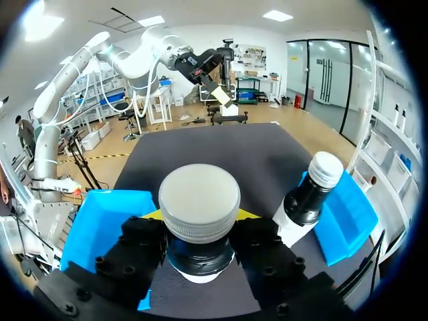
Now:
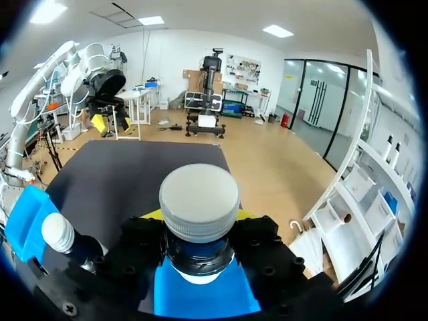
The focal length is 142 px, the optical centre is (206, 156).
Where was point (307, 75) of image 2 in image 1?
[311, 54]
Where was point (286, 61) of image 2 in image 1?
[288, 44]
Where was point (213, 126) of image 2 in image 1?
[236, 114]
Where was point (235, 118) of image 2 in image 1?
[251, 105]
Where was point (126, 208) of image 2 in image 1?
[246, 181]
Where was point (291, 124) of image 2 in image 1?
[304, 104]
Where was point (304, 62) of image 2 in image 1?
[307, 42]
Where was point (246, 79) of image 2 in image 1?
[254, 66]
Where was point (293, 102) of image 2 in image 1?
[302, 83]
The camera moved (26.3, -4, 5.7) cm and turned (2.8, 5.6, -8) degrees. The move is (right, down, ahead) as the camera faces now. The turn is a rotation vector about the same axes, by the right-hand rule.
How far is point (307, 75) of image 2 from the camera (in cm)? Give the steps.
Match in image 1: (311, 54)
Lens distortion: too large to triangulate
Estimated depth: about 261.2 cm
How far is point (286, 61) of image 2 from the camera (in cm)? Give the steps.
Match in image 1: (288, 44)
Lens distortion: too large to triangulate
Estimated depth: about 328.9 cm
